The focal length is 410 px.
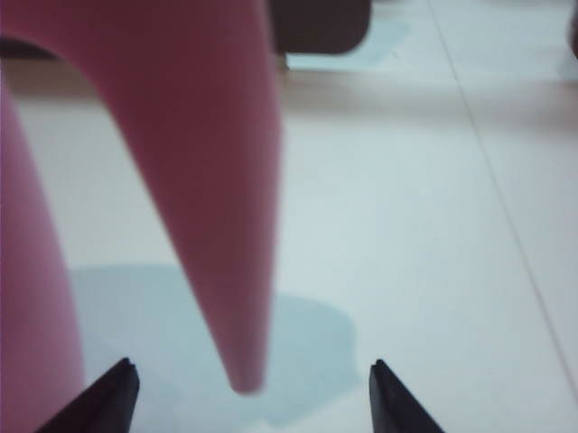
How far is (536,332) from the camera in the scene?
22.0cm

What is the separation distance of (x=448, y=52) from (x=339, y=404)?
47.8 centimetres

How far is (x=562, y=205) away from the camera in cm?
29.9

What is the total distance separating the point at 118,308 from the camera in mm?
236

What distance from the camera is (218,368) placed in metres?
0.207

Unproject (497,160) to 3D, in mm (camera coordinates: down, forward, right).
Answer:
(-46, 343, 169)

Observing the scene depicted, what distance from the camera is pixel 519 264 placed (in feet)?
0.840

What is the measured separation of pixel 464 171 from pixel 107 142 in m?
0.312

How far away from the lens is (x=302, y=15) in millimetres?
430

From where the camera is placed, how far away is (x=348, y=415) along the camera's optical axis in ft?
0.620

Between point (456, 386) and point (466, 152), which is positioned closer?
point (456, 386)

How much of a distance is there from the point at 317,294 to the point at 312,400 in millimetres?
63

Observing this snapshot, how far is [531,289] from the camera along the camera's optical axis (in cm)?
24.2

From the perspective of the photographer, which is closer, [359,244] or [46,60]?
[359,244]

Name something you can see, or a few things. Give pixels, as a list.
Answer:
- hook handle [209, 180]

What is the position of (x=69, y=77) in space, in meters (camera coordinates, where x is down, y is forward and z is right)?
(-0.165, 0.491, -0.267)

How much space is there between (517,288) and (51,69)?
0.552m

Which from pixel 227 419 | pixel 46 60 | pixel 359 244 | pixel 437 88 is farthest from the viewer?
pixel 46 60
